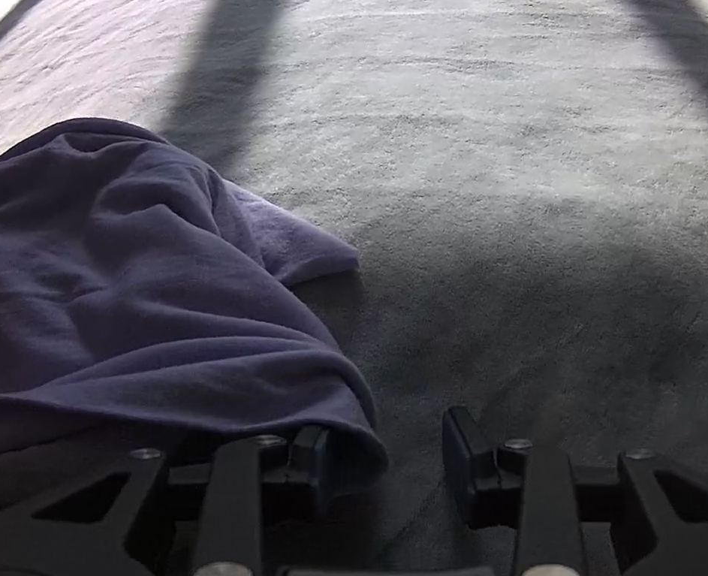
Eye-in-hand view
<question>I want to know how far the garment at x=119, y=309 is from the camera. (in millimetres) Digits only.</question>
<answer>156</answer>
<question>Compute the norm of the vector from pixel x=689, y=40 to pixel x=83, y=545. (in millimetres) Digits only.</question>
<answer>382</answer>
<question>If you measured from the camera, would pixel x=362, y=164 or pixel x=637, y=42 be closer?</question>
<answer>pixel x=362, y=164</answer>
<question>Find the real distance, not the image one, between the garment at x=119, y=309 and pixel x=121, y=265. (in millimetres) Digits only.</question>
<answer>21</answer>
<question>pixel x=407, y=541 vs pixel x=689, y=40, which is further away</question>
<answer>pixel x=689, y=40</answer>
